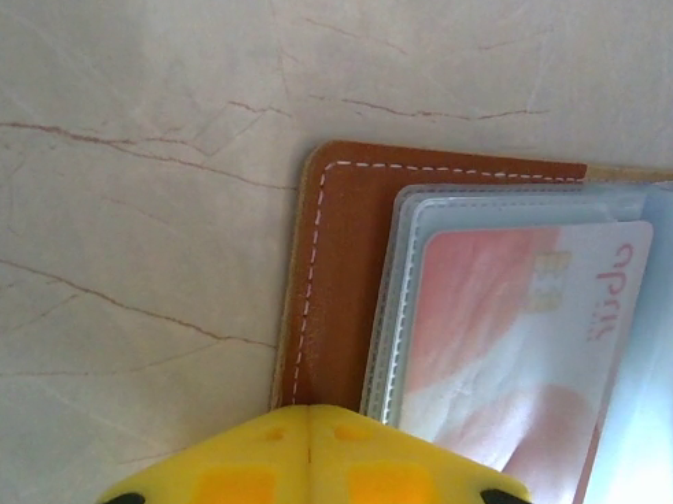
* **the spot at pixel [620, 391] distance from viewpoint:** 12 cm
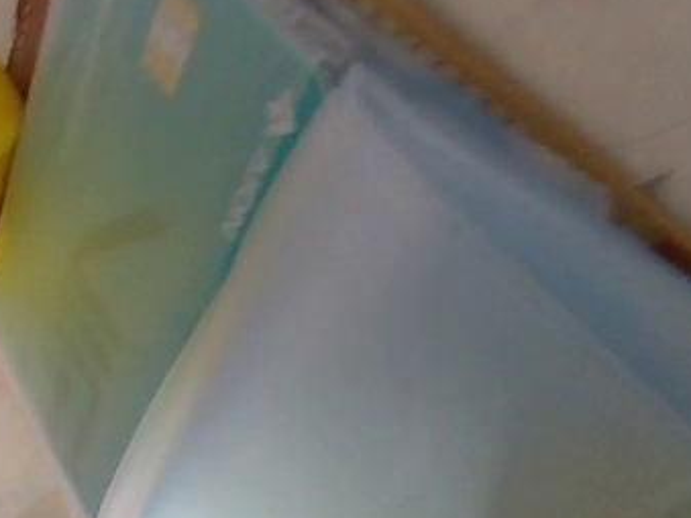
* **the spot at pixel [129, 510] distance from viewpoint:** 11 cm
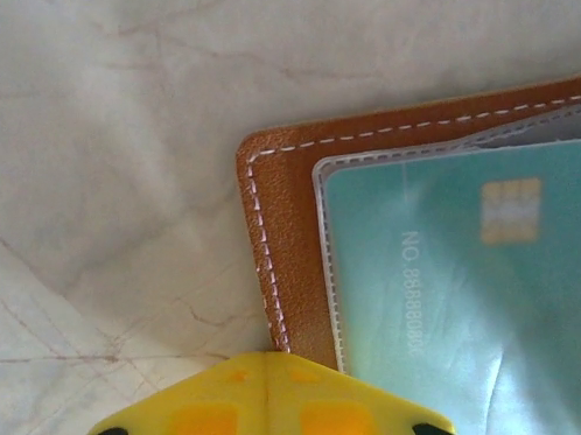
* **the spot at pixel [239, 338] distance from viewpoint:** 9 cm
